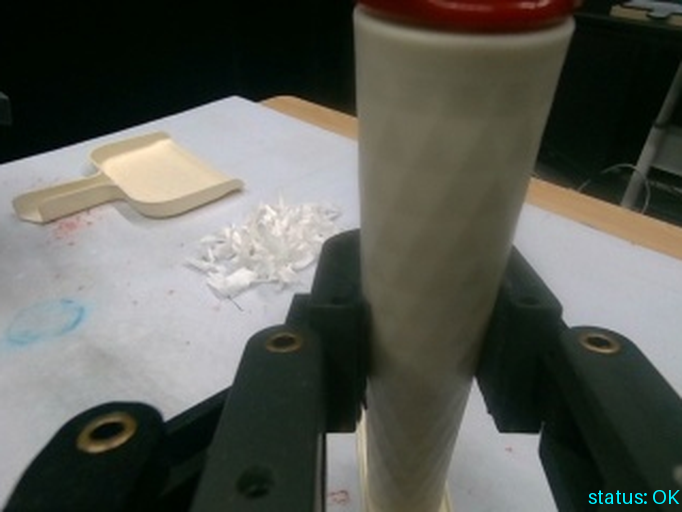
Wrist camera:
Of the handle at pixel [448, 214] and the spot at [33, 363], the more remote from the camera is the spot at [33, 363].
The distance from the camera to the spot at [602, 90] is 1563 mm.
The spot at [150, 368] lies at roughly 311 mm from the camera.
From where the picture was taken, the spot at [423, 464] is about 105 mm away.
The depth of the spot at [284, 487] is 47 mm.
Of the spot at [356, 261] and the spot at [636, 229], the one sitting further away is the spot at [636, 229].
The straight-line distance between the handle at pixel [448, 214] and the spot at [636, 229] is 492 mm.
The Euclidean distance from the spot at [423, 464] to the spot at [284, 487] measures 67 mm.
